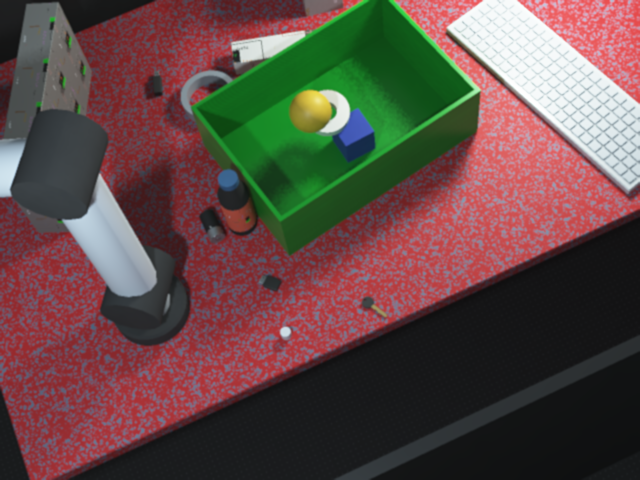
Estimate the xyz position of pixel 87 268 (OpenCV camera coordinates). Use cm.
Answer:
(-37.6, 4.6, 168.2)

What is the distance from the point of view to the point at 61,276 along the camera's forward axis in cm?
168.0

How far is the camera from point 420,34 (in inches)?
66.34

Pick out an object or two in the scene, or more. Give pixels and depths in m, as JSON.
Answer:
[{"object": "bottle", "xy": [236, 204], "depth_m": 1.591}, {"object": "ball", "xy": [310, 111], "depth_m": 1.608}]

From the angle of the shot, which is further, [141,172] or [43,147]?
[141,172]

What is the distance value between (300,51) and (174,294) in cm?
45.2

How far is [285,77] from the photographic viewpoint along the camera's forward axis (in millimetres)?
1744

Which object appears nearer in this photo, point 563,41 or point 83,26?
point 563,41

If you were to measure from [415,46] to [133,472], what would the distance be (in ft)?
3.618

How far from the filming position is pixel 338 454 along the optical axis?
2195 millimetres

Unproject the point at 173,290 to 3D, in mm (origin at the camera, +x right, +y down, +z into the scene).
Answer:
(-227, 78, 1612)

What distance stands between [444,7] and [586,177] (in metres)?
0.416

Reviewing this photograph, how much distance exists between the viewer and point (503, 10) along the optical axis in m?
1.815

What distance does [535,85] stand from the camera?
1741 mm

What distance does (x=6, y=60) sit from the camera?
1946mm

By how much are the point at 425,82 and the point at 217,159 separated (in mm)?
380

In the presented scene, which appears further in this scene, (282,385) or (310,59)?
(282,385)

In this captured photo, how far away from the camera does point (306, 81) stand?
5.876 ft
